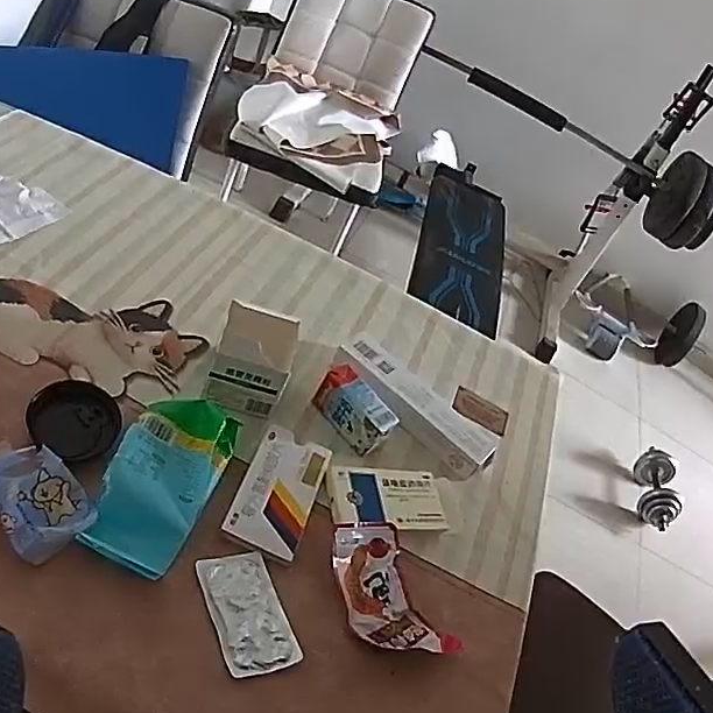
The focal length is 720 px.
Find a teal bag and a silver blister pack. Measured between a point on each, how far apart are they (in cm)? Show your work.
Teal bag: at (161, 485), depth: about 61.2 cm
Silver blister pack: at (248, 613), depth: about 59.1 cm
Offset in the image plane: about 13.2 cm
Depth offset = 61.2 - 59.1 = 2.1 cm
Total distance = sqrt(offset in the image plane^2 + depth offset^2) = sqrt(13.2^2 + 2.1^2) = 13.4 cm
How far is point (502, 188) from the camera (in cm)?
254.8
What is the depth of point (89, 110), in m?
1.214
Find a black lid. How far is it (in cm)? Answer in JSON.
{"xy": [73, 421], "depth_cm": 64.6}
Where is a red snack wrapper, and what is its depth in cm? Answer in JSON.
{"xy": [386, 595], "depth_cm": 64.3}
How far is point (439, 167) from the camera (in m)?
2.465
